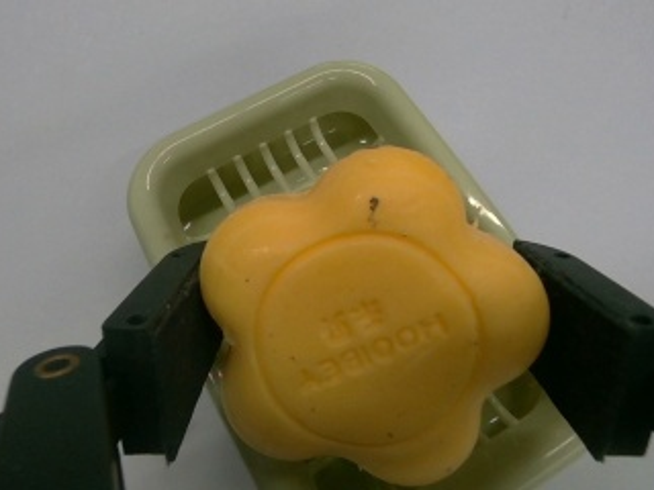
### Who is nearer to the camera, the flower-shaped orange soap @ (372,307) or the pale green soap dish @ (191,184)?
flower-shaped orange soap

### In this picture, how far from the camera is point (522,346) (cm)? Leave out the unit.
7.3

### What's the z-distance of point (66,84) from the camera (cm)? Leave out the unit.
16.6

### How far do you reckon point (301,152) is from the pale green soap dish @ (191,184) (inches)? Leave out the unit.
1.4

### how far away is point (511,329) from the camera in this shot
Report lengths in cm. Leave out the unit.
7.1

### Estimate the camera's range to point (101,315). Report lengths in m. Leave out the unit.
0.139

